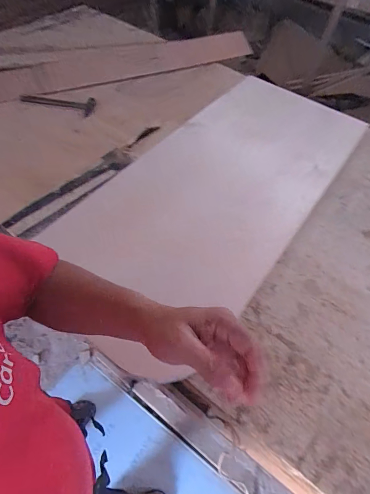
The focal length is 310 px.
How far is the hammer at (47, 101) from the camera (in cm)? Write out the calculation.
Edges: (20, 100), (96, 102)
Physical size parallel to the image plane: about 28.5 cm
Size in pixels = sqrt((96 - 20)^2 + (102 - 100)^2) = 76 px
Distance = focal length * physical size / size in pixels = 310 * 28.5 / 76 = 116.2 cm
